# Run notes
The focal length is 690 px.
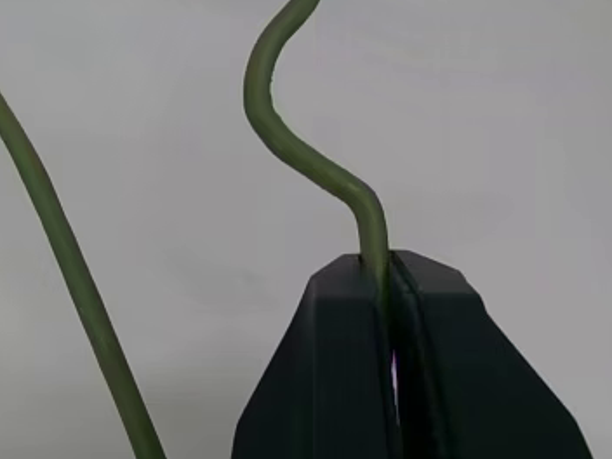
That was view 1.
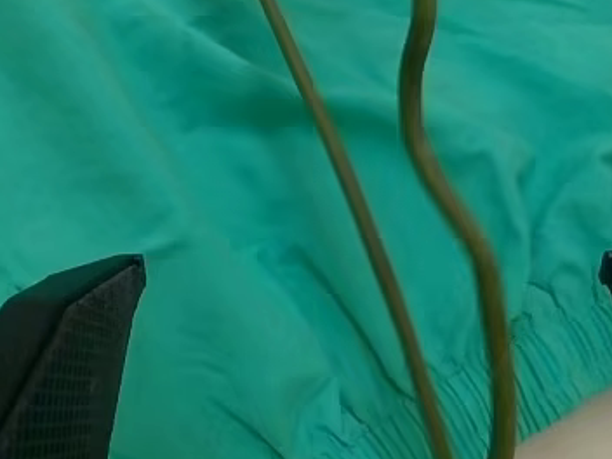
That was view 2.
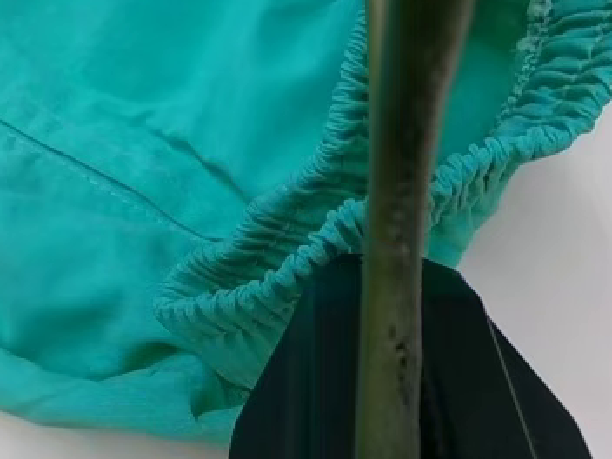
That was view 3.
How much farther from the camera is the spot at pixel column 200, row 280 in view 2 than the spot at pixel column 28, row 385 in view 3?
5.9 centimetres
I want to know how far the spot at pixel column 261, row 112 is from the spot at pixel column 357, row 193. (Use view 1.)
1.8 centimetres
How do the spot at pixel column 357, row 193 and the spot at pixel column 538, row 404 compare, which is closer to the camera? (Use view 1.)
The spot at pixel column 538, row 404
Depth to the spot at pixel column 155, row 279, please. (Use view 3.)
12.7 centimetres
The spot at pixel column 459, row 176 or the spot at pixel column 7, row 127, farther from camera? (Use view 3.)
The spot at pixel column 7, row 127
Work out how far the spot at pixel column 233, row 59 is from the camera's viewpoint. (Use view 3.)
14.9 centimetres
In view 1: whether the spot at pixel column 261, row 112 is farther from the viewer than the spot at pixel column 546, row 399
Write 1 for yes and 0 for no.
1
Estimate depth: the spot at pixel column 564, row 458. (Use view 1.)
6.3 centimetres
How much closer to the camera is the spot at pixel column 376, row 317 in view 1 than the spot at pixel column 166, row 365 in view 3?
4.5 centimetres
